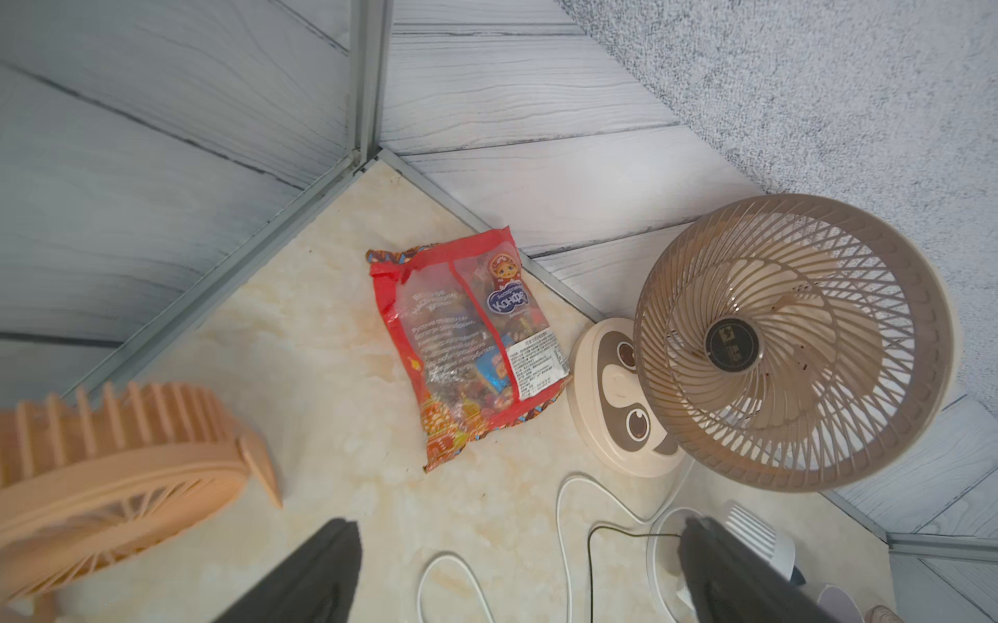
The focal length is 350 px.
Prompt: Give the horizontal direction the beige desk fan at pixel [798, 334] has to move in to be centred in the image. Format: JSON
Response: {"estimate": "left"}

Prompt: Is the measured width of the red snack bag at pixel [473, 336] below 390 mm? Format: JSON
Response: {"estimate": true}

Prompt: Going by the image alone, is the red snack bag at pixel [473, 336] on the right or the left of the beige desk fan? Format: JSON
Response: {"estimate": "left"}

